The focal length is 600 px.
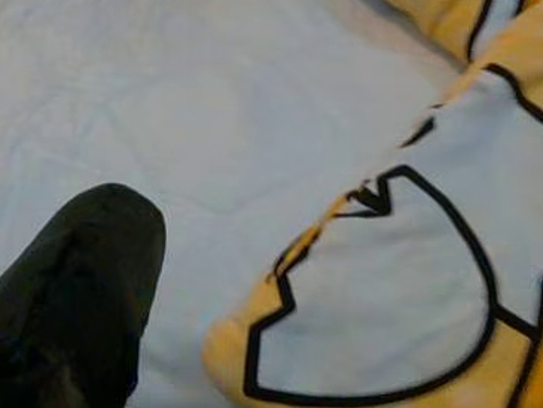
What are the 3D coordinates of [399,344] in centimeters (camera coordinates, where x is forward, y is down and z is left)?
(24.7, 5.7, -5.3)

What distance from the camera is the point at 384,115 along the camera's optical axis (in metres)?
0.327

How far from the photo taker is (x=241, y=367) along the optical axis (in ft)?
0.832

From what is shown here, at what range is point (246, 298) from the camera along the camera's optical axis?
0.265 meters

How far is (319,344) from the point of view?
251 millimetres

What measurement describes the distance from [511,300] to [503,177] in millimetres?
58

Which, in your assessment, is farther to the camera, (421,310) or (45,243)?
(421,310)

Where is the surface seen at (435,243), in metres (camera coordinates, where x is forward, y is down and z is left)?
(0.262, 0.017, -0.072)

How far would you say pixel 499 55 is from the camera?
11.78 inches

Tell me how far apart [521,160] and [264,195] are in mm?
125

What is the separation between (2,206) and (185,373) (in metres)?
0.134

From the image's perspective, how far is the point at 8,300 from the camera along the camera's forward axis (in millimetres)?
70

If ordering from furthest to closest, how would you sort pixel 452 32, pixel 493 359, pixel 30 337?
pixel 452 32, pixel 493 359, pixel 30 337

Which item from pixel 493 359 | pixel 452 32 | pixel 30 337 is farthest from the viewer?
pixel 452 32

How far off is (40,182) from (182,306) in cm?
11.1

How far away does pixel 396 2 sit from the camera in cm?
36.9

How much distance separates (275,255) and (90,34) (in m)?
0.232

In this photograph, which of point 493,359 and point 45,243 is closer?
point 45,243

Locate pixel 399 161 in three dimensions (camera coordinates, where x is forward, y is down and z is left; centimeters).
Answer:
(28.3, -2.0, -6.1)

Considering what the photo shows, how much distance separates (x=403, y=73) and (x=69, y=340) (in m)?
0.311

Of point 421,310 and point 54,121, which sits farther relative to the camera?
point 54,121

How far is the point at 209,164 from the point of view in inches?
12.75

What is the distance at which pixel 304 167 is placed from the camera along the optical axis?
0.312 meters
